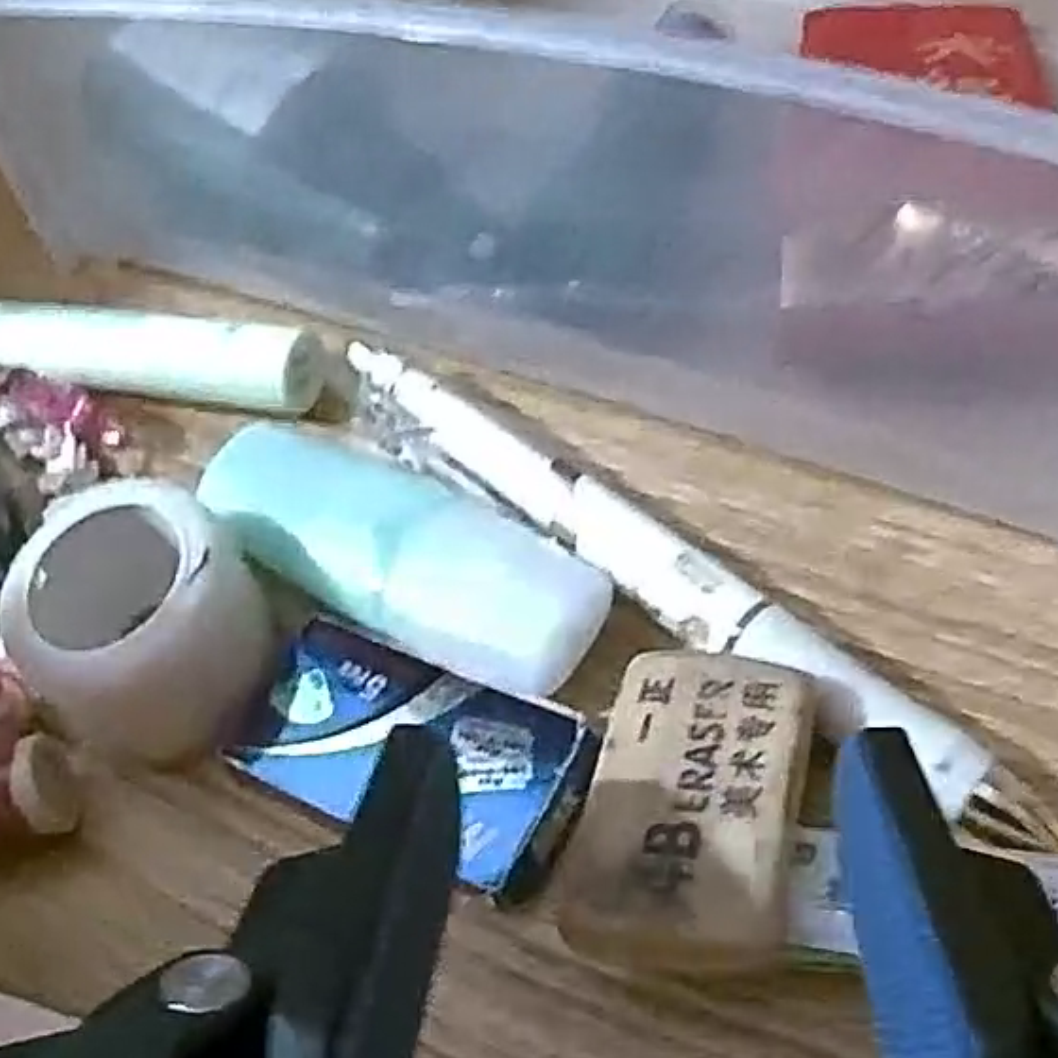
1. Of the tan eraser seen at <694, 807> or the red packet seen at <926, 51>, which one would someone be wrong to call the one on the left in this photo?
The red packet.
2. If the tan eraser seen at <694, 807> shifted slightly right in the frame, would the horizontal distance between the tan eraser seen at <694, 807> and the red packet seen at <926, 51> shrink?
Yes.
